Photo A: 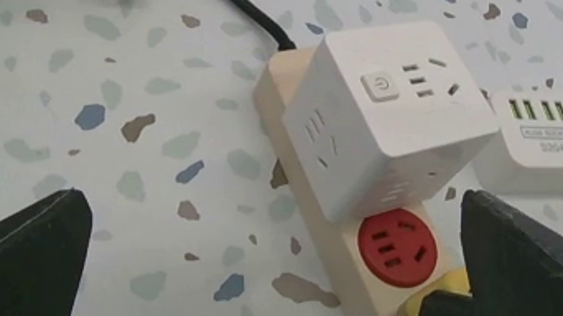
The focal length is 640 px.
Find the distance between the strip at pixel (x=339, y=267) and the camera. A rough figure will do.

281 millimetres

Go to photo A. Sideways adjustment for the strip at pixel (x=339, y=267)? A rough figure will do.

22 millimetres to the right

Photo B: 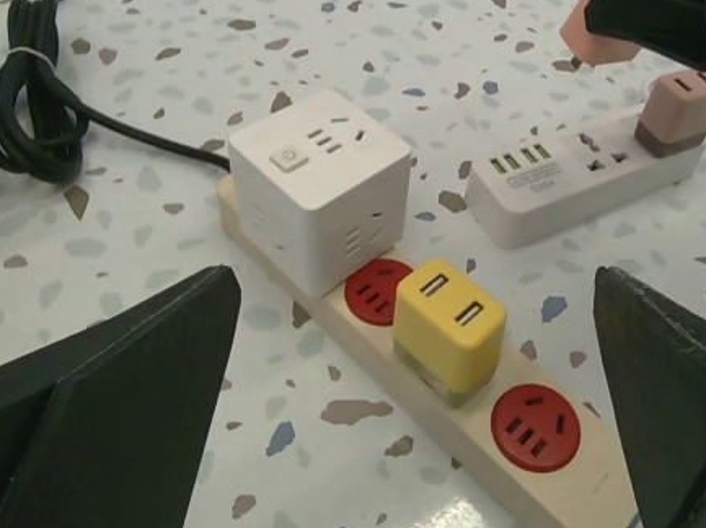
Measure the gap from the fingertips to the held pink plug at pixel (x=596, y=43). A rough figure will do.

181 millimetres

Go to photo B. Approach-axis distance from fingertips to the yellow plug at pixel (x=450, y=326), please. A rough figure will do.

32 millimetres

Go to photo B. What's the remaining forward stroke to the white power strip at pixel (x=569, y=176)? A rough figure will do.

160 millimetres

